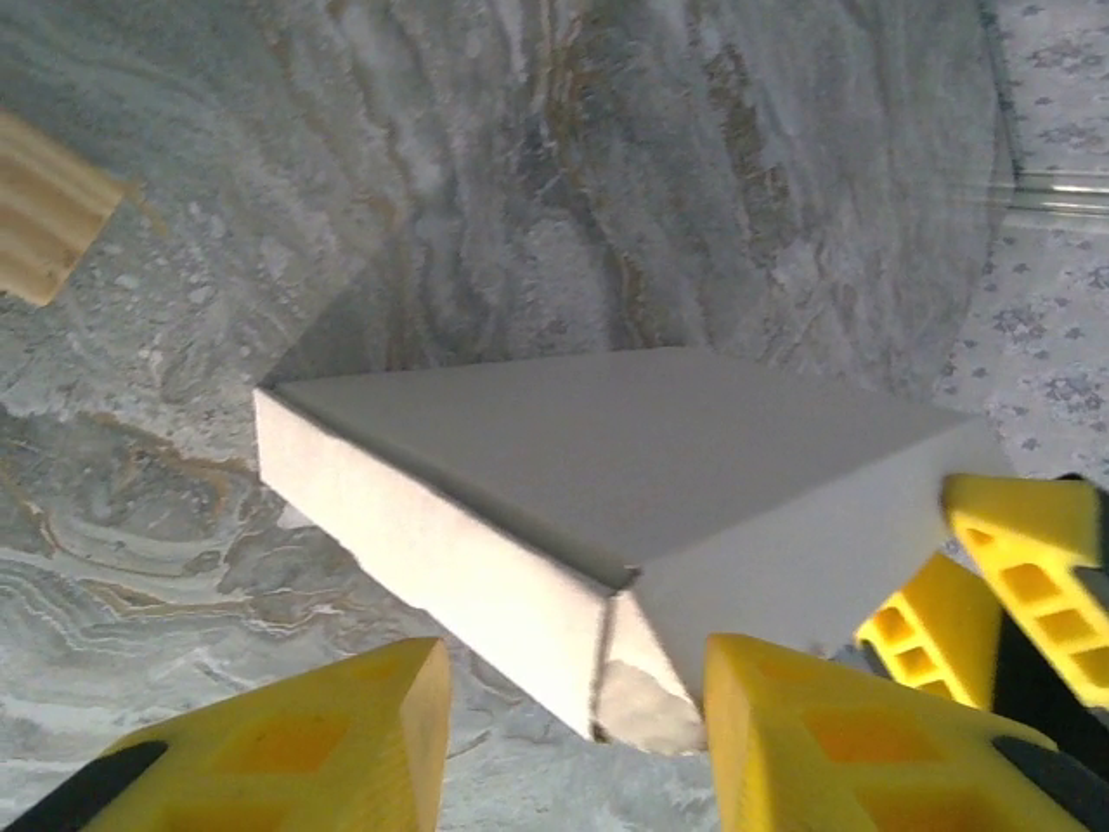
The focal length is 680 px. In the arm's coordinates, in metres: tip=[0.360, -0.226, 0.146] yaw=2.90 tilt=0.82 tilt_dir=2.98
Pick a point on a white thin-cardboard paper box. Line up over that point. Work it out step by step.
White thin-cardboard paper box: pixel (591, 512)
Going straight down, the gripper lands at: (209, 423)
Error right in the image: about 0.024 m
Error up in the image: about 0.008 m (as if seen from straight overhead; perspective puts the point's pixel below the landing spot)
Image right, in the arm's axes = (cos(yaw), sin(yaw)) = (cos(2.90), sin(2.90)) = (-0.971, 0.239)
Image up, in the arm's axes = (-sin(yaw), cos(yaw)) = (-0.239, -0.971)
Move = error right * image right + error up * image up = 0.024 * (-0.971, 0.239) + 0.008 * (-0.239, -0.971) = (-0.025, -0.002) m
Target = tip + move = (0.360, -0.226) + (-0.025, -0.002) = (0.335, -0.228) m
Length of the move = sqrt((-0.025)^2 + (-0.002)^2) = 0.025 m
Lined up to begin with (within 0.02 m)? 0.025 >= 0.02, so no
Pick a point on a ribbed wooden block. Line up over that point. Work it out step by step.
Ribbed wooden block: pixel (59, 200)
Going straight down, the gripper lands at: (209, 423)
Error right in the image: about -0.023 m
Error up in the image: about 0.058 m
Image right, in the arm's axes = (cos(yaw), sin(yaw)) = (cos(2.90), sin(2.90)) = (-0.971, 0.239)
Image up, in the arm's axes = (-sin(yaw), cos(yaw)) = (-0.239, -0.971)
Move = error right * image right + error up * image up = -0.023 * (-0.971, 0.239) + 0.058 * (-0.239, -0.971) = (0.008, -0.062) m
Target = tip + move = (0.360, -0.226) + (0.008, -0.062) = (0.368, -0.288) m
Length of the move = sqrt(0.008^2 + (-0.062)^2) = 0.063 m
Lined up to begin with (within 0.02 m)? 0.063 >= 0.02, so no
